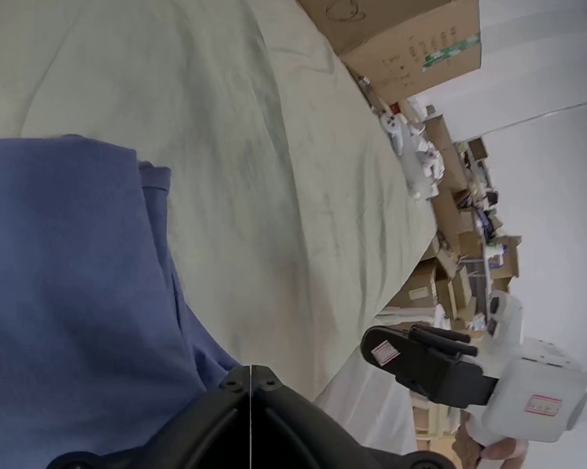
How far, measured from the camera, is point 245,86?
23.9 centimetres

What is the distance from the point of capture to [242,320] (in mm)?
168

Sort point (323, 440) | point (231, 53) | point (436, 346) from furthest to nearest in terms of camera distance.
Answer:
point (231, 53), point (436, 346), point (323, 440)

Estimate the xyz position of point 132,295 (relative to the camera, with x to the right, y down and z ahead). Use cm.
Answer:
(-8.0, 3.0, 10.8)

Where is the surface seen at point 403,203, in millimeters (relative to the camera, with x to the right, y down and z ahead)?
(277, -81, 611)

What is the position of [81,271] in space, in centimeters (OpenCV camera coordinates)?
(-10.1, 1.6, 9.2)

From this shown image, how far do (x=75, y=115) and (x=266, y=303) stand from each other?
0.623ft

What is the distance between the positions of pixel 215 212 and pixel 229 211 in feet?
0.045

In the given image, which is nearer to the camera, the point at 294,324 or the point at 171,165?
the point at 171,165

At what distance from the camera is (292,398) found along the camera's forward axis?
73mm

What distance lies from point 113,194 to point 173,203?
0.041 metres

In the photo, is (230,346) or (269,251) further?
(269,251)

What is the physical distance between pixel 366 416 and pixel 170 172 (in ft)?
1.067

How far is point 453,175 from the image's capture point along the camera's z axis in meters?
1.491

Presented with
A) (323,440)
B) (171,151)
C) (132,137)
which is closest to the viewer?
(323,440)

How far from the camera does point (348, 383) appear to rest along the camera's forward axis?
269mm

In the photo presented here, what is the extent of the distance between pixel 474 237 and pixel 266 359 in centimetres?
175.4

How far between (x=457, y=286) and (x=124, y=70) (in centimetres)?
161.5

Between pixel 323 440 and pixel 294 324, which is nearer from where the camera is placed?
pixel 323 440

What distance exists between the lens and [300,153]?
280 mm

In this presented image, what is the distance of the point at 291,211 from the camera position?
239 mm

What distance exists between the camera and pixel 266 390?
77mm

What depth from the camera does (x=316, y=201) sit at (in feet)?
0.919
